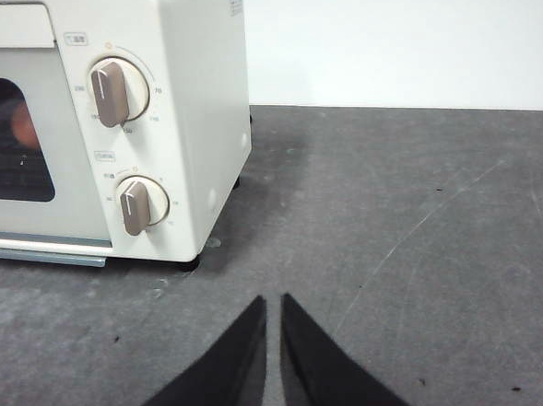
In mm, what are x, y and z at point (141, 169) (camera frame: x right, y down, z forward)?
(-83, -21, 267)

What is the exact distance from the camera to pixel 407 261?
0.34 meters

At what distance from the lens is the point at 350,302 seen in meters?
0.30

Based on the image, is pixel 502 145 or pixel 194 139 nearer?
pixel 194 139

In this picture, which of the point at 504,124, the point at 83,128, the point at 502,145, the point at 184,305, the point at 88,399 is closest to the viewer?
the point at 88,399

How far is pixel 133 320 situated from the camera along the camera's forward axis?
29.0 centimetres

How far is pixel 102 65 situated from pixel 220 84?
0.11 meters

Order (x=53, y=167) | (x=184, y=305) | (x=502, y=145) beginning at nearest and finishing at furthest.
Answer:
(x=53, y=167) → (x=184, y=305) → (x=502, y=145)

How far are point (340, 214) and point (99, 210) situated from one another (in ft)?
0.73

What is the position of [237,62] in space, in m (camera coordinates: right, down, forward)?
(-0.031, -0.127, 0.377)

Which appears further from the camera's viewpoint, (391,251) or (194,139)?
(391,251)

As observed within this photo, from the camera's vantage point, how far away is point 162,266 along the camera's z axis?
34.2cm

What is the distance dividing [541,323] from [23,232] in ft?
1.24

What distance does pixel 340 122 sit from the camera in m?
0.64

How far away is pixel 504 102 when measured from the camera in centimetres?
66.2

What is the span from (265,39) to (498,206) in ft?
1.40

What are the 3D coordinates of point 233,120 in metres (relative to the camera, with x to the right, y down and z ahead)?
(-0.034, -0.076, 0.379)

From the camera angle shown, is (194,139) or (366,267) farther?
(366,267)

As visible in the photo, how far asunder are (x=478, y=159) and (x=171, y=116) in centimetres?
40.6

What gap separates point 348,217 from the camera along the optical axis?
40.1cm

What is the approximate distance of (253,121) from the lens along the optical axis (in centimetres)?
64.6

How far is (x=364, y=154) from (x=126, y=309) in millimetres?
349

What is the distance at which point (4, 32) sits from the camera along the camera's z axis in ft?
0.77
